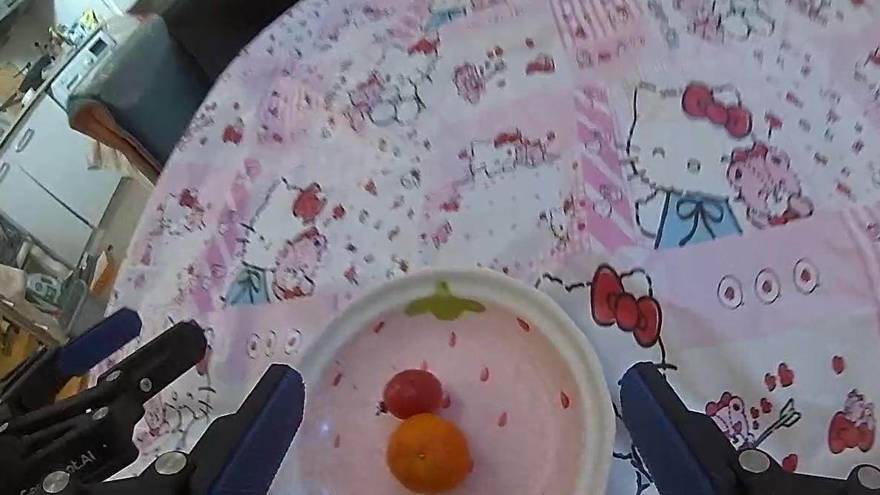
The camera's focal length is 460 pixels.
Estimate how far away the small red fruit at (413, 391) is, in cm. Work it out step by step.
True span ≈ 3.4 cm
Endpoints: (382, 399), (442, 385)
Span in the image = sqrt((442 - 382)^2 + (399 - 385)^2) = 62 px
Depth = focal length * true span / span in the image = 460 * 3.4 / 62 = 25.2 cm
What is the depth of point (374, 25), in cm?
52.6
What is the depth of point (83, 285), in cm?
118.8
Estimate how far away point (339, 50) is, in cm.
50.4
